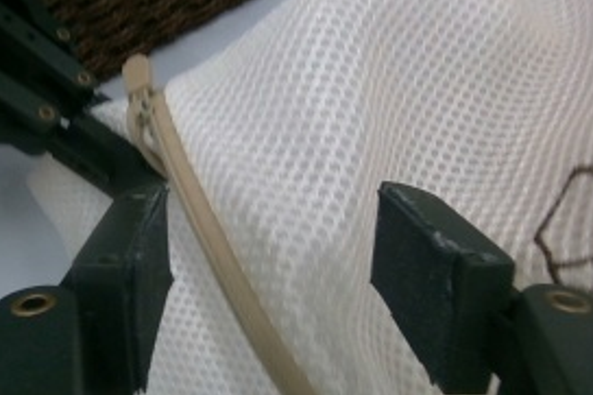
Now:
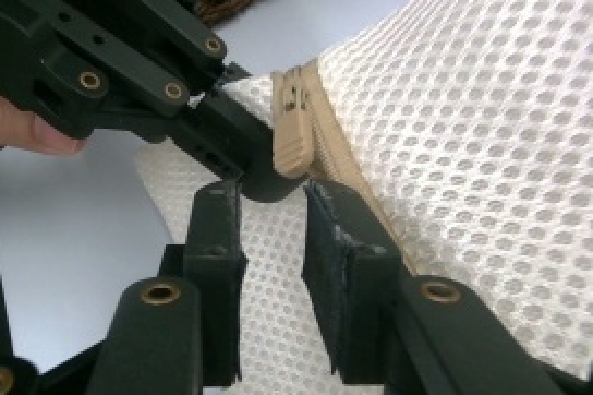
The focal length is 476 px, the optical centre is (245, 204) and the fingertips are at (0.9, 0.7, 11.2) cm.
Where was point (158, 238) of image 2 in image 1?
[56, 254]
